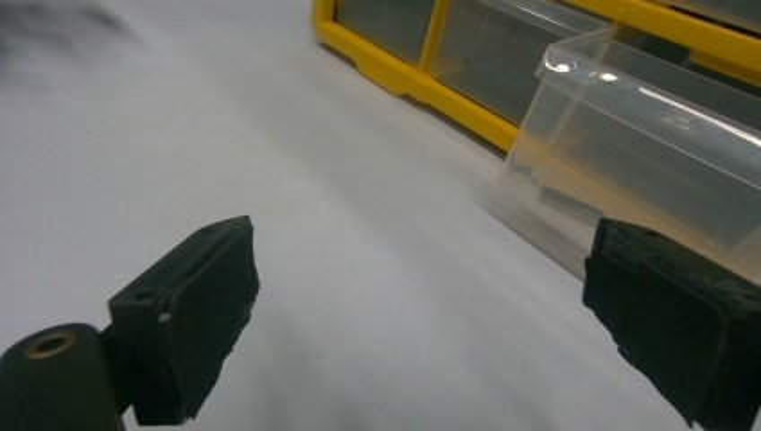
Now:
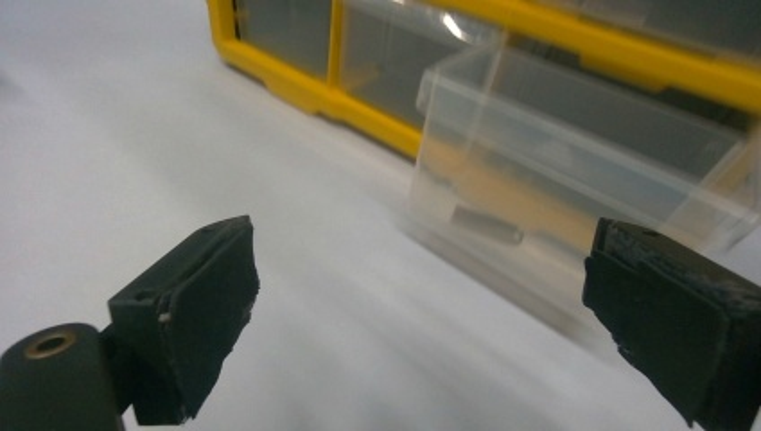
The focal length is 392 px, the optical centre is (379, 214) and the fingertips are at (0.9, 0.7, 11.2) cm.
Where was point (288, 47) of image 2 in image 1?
[383, 32]
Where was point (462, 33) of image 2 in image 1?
[567, 26]
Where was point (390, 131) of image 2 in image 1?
[473, 117]
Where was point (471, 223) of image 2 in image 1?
[557, 203]
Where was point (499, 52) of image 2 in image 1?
[606, 44]
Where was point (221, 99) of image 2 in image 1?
[315, 72]
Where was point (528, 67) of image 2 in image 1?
[639, 58]
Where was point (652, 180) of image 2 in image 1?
out of view
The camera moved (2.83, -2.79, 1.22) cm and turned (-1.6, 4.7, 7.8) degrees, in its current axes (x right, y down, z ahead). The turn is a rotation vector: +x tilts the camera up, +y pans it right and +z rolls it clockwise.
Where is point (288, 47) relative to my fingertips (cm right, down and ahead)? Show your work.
In image 1: (383, 32)
Lens distortion: small
Corrected for the turn = (383, 32) rotated by (1.6, -4.7, -7.8) degrees = (325, 21)
Disparity in x = 325 - 288 = 37 px
Pixels from centre = 325 - 379 = -54 px
Depth = (focal length × move right - pixels from centre × move ahead) / disparity = (392 × 2.83 - (-54) × 1.22) / 37 = (1109.36 - (-65.88)) / 37 = 1175.24 / 37 = 31.8 cm
Right of the camera = (x - centre x) × depth / focal length = (288 - 379) × 31.8 / 392 = -7.4 cm
Down from the camera = (y - centre y) × depth / focal length = (47 - 214) × 31.8 / 392 = -13.5 cm
From the fingertips = (right, down, depth) - fingertips = (-7.4, -13.5, 31.8) - (0.9, 0.7, 11.2) = (-8.3, -14.2, 20.6) cm
Between the fingers? no
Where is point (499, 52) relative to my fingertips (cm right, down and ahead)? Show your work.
In image 1: (606, 44)
Lens distortion: small
Corrected for the turn = (606, 44) rotated by (1.6, -4.7, -7.8) degrees = (543, 12)
Disparity in x = 543 - 499 = 44 px
Pixels from centre = 543 - 379 = 164 px
Depth = (focal length × move right - pixels from centre × move ahead) / disparity = (392 × 2.83 - 164 × 1.22) / 44 = (1109.36 - 200.08) / 44 = 909.28 / 44 = 20.7 cm
Right of the camera = (x - centre x) × depth / focal length = (499 - 379) × 20.7 / 392 = 6.3 cm
Down from the camera = (y - centre y) × depth / focal length = (52 - 214) × 20.7 / 392 = -8.6 cm
From the fingertips = (right, down, depth) - fingertips = (6.3, -8.6, 20.7) - (0.9, 0.7, 11.2) = (5.4, -9.3, 9.5) cm
Between the fingers? no
